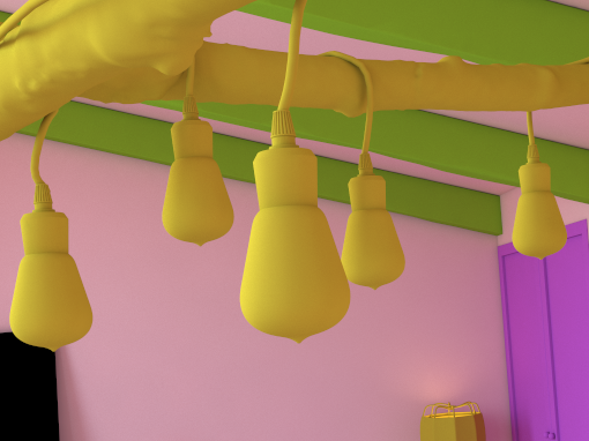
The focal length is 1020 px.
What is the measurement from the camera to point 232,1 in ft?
3.19

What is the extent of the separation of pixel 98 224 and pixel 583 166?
332 cm

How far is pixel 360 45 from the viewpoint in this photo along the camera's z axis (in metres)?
4.73

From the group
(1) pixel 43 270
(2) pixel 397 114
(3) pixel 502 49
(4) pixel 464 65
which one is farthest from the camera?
(2) pixel 397 114

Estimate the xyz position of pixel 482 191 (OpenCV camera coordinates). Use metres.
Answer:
(1.35, -0.21, 7.33)

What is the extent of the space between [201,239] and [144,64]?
17.0 inches

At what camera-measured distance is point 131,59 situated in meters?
1.08

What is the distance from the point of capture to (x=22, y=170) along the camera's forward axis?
7145 mm

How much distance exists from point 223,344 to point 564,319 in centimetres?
237

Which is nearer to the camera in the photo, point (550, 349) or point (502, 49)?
point (502, 49)

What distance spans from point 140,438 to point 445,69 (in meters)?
5.72

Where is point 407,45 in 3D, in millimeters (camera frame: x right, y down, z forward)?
(410, -630, 3760)

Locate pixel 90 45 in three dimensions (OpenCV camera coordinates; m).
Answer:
(-0.21, -0.18, 1.10)

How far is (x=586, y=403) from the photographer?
19.5ft

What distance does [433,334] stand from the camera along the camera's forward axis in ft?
24.0

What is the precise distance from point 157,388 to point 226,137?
1.78 meters

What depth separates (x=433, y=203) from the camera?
7.30 metres

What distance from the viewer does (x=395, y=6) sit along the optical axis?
3.70 m

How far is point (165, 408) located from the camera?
7.05 meters

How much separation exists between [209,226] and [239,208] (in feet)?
19.1

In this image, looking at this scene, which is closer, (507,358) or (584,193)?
(584,193)

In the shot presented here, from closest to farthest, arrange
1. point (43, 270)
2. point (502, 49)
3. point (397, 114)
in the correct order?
point (43, 270), point (502, 49), point (397, 114)

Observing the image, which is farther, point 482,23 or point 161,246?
point 161,246
